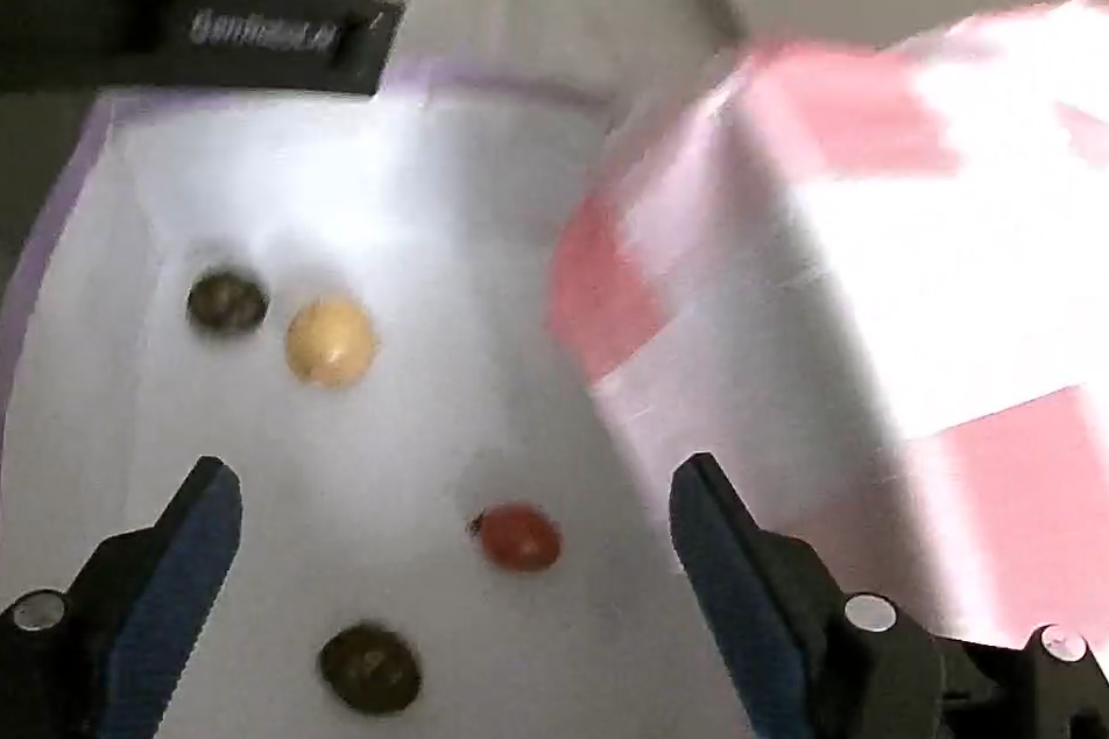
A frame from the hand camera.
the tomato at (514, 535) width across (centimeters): 3.2
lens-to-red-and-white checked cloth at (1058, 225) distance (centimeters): 14.6
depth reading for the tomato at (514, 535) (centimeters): 30.4
